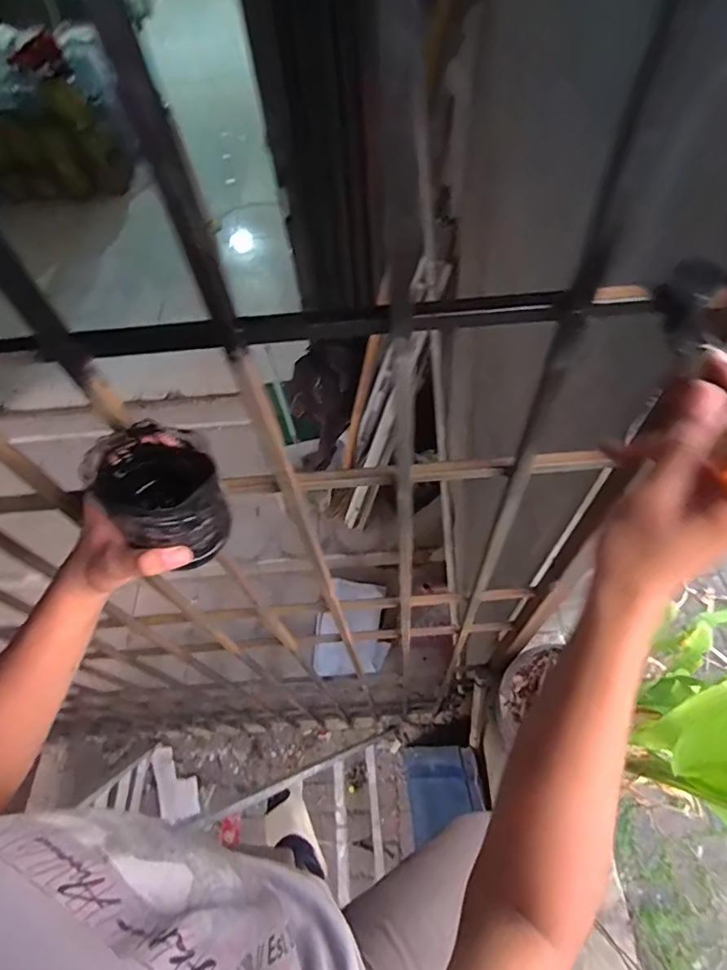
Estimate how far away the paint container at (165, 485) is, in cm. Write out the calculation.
Edges: (113, 431), (215, 557)
Physical size ≈ 12.8 cm
Size in pixels = √((215 - 113)² + (557 - 431)²) = 162 px
Focal length ≈ 500 px
Depth = focal length · physical size / size in pixels = 500 · 12.8 / 162 = 39.5 cm
